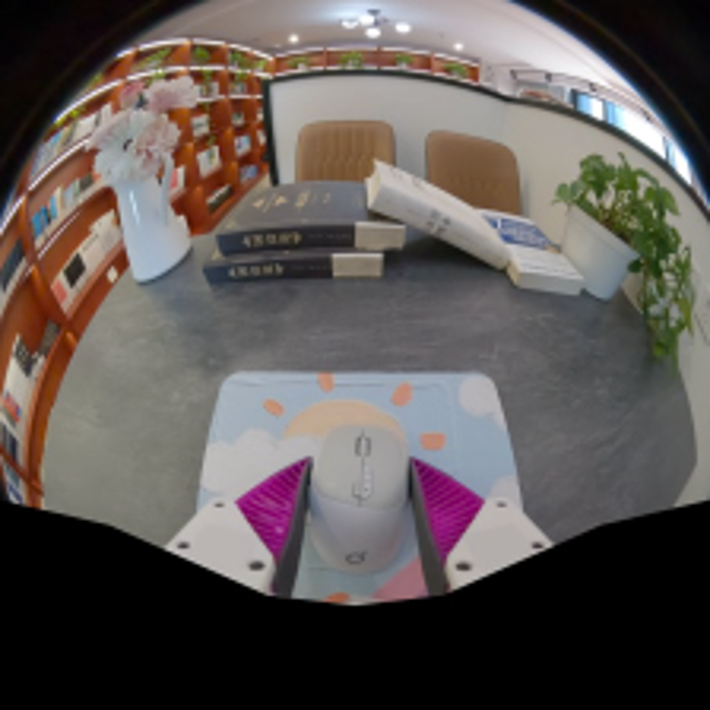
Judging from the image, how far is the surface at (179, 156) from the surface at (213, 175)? roughly 64.9 centimeters
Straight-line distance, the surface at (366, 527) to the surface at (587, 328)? roughly 38.5 centimeters
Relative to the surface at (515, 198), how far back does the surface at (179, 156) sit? roughly 61.0 centimeters
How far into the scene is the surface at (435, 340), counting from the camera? roughly 27.0 centimeters
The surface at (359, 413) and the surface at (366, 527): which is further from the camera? the surface at (359, 413)
